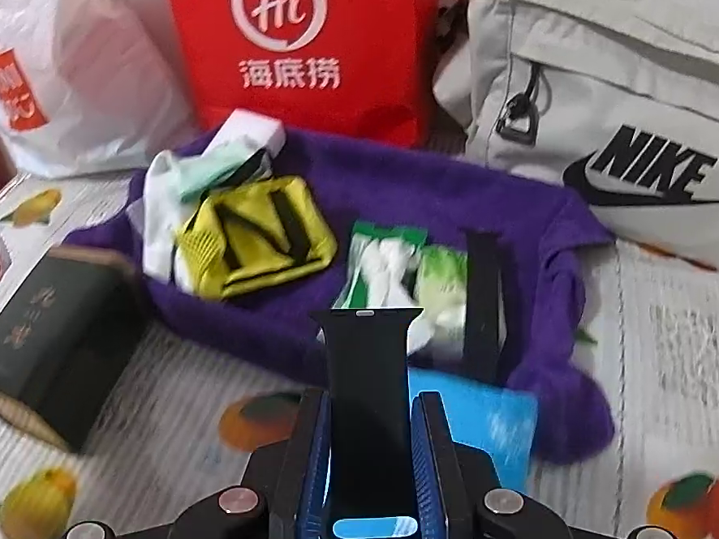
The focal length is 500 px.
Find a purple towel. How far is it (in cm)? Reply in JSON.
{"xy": [358, 178], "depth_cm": 42.9}
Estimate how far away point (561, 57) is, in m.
0.316
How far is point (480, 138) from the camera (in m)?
0.385
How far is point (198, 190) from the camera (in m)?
0.346
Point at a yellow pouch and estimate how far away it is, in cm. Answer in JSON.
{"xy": [263, 233], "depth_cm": 33.7}
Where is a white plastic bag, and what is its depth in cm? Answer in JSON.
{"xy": [83, 91], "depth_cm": 38.7}
